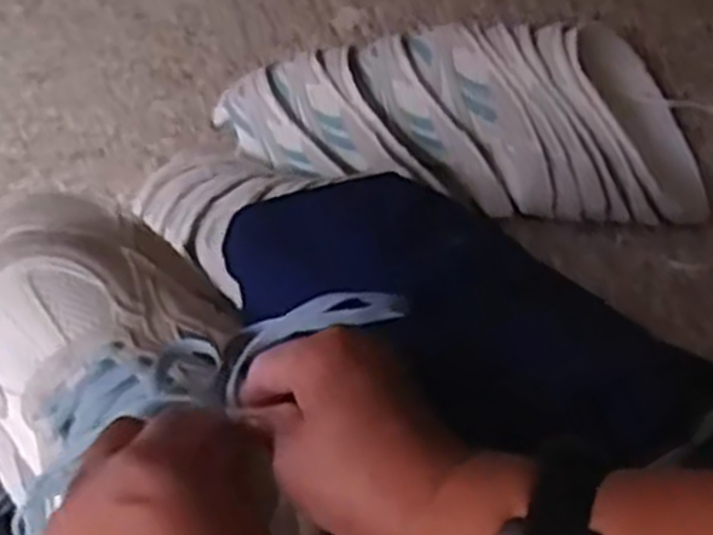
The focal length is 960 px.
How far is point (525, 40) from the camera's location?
890 millimetres

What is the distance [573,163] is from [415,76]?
0.169 meters

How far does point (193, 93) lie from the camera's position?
42.94 inches

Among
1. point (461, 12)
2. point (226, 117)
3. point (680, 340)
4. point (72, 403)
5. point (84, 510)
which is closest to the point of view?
point (84, 510)

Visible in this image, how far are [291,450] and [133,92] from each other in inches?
32.12

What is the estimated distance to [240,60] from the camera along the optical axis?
110.2cm

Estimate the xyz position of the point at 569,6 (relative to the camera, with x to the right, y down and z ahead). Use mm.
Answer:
(242, -298, 1060)

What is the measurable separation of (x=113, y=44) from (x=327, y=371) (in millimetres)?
866

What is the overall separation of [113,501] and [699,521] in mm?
193

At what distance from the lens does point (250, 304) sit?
1.632ft

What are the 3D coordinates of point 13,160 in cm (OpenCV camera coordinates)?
(-36.5, -11.6, 108.9)

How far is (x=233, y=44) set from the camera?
43.71 inches

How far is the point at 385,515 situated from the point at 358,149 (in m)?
0.590

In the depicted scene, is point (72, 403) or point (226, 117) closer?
point (72, 403)

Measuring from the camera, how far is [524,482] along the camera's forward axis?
33.2 centimetres

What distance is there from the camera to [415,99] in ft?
2.907

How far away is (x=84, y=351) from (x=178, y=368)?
0.042 m

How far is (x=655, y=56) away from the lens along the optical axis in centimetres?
101.7

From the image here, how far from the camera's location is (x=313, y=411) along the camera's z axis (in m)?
0.361

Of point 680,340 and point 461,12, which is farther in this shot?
point 461,12

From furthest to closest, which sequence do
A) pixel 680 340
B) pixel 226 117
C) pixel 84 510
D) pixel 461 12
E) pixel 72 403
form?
1. pixel 461 12
2. pixel 226 117
3. pixel 680 340
4. pixel 72 403
5. pixel 84 510

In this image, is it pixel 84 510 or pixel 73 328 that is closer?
pixel 84 510

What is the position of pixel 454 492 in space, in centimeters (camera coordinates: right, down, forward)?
(3.4, 7.8, 33.5)
